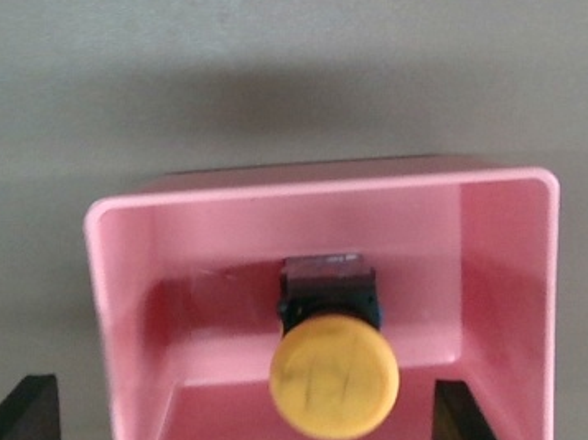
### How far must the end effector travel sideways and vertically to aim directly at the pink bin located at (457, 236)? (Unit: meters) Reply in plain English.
To center the pink bin located at (457, 236) on the tool axis, the gripper moves 0.081 m to the right and 0.016 m up.

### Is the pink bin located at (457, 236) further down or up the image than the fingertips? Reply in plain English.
The pink bin located at (457, 236) is further up in the image.

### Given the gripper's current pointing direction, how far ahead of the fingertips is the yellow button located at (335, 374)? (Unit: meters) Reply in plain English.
For the fingertips to be even with the yellow button located at (335, 374), the arm must advance 0.027 m.

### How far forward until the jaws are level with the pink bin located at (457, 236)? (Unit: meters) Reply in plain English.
The along-axis distance from the fingertips to the pink bin located at (457, 236) works out to 0.109 m.

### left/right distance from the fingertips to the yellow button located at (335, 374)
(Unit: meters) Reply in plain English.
Measured sideways from the fingers, the position of the yellow button located at (335, 374) is 0.023 m to the right.

